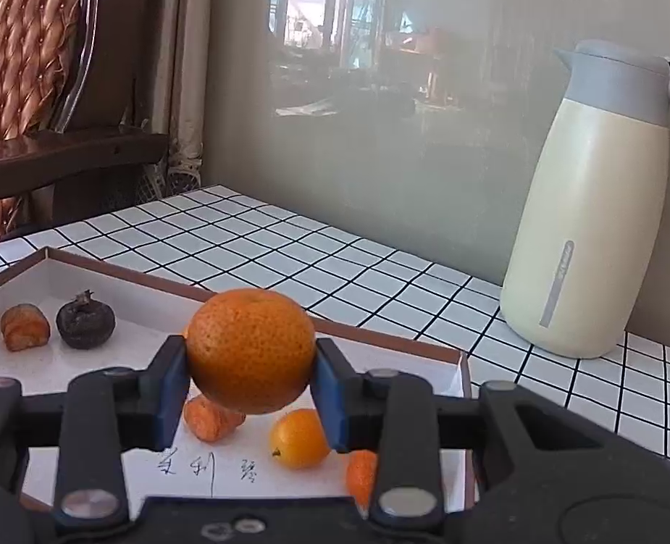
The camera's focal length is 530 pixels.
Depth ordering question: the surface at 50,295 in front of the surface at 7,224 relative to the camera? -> Yes.
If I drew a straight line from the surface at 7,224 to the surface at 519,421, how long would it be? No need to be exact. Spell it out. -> Seventy-five centimetres.
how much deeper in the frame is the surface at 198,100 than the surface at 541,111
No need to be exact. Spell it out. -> Twenty centimetres.
